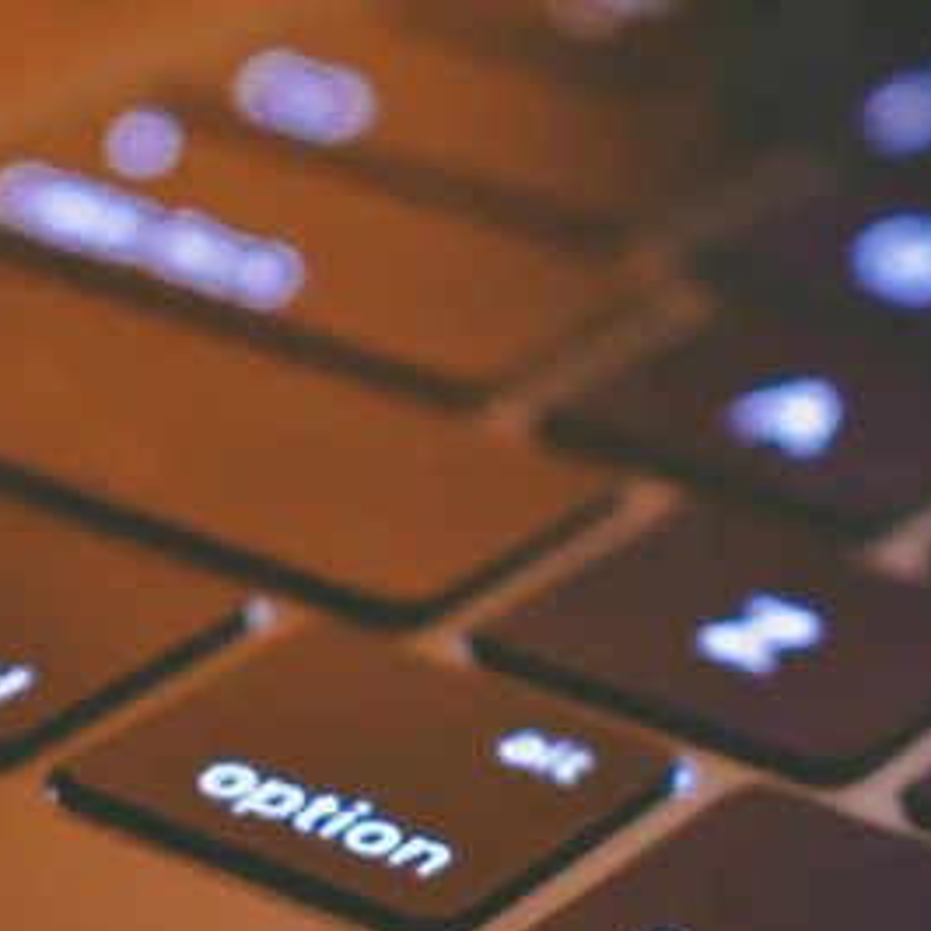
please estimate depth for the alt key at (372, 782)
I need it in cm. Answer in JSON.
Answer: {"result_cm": 15.0}
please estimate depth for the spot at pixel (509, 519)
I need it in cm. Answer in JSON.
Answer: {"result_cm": 16.6}
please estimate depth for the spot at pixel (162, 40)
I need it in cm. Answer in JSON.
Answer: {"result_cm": 20.3}
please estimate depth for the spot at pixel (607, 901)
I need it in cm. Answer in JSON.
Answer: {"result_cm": 14.6}
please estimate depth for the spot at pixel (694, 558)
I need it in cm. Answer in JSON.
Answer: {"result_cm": 16.4}
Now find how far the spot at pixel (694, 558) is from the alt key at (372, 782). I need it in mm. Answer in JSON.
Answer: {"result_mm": 20}
